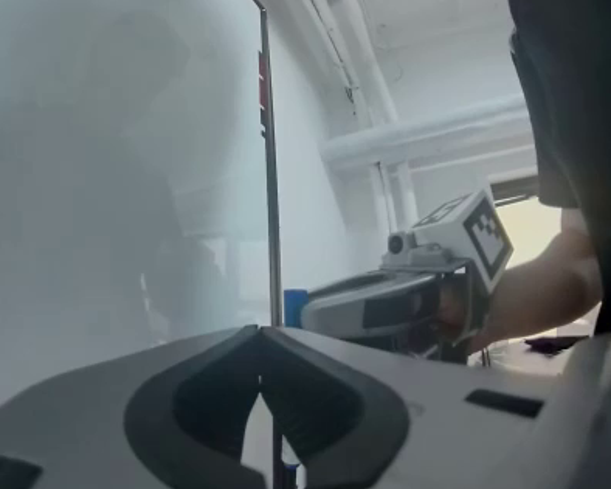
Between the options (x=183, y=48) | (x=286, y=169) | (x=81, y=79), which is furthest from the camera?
(x=286, y=169)

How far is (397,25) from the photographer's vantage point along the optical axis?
173.3 cm

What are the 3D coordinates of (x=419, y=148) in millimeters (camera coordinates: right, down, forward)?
(828, -651, 1537)

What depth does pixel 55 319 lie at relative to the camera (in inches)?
3.03

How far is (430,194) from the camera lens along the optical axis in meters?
1.841

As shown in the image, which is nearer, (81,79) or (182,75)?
(81,79)

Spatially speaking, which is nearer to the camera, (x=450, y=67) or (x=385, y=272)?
(x=385, y=272)

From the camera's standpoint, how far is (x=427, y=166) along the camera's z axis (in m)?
1.837

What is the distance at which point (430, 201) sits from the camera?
1840mm

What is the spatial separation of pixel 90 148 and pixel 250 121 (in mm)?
198

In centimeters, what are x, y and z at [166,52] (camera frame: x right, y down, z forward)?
(-11.7, -16.9, 14.0)

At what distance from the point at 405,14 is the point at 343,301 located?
2.821m

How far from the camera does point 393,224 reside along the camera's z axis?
1722 millimetres

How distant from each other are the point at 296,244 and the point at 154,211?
100.8 cm

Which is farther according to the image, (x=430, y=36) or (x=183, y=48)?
(x=430, y=36)

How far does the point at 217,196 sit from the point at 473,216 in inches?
8.38

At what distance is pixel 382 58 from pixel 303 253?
2060mm

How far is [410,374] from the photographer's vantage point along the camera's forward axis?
0.208 ft

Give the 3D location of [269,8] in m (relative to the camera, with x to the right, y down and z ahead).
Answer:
(-0.173, -1.608, 1.119)

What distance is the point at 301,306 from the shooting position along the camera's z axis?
0.166 metres

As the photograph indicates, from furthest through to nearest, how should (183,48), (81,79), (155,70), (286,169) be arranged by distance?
(286,169) → (183,48) → (155,70) → (81,79)

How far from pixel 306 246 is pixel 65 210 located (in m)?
1.161

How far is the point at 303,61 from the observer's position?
158.8 cm
